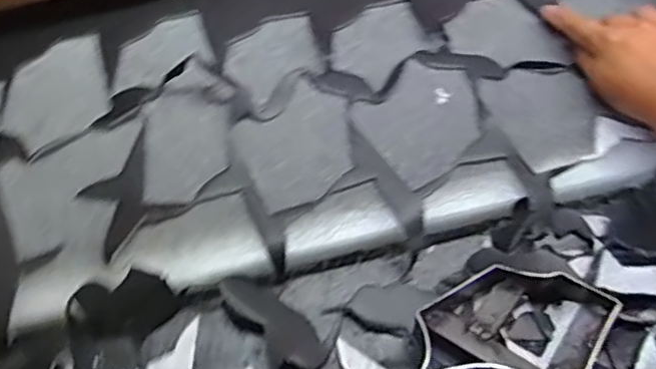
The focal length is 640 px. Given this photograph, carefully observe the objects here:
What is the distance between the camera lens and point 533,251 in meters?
0.588

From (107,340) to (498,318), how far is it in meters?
0.316

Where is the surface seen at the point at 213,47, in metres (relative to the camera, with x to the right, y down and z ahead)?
(-0.118, -0.141, 0.638)

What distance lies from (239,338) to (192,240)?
0.299ft

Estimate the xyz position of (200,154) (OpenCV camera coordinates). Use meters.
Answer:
(-0.119, -0.027, 0.578)

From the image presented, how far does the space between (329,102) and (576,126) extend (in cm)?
21.9

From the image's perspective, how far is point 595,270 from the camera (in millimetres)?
573

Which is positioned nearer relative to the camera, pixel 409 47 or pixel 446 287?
pixel 446 287

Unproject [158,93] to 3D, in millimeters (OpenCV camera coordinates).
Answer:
(-166, -89, 602)

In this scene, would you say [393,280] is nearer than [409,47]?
Yes

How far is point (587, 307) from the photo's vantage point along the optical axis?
54.9cm

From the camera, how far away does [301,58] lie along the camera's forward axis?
634 millimetres

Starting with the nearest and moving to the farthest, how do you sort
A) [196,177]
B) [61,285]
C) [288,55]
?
[61,285], [196,177], [288,55]

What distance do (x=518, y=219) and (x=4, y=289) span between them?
43.7 centimetres

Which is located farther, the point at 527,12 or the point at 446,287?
the point at 527,12

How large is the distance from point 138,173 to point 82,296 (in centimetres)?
12.0

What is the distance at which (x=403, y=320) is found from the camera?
555 millimetres

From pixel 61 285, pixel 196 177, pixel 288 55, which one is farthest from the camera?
pixel 288 55

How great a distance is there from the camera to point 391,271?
57.8 centimetres

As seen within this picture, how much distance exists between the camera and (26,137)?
1.863 feet

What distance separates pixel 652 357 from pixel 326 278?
24.3 centimetres

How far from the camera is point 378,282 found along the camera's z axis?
1.877 ft

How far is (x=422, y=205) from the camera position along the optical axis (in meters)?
0.569
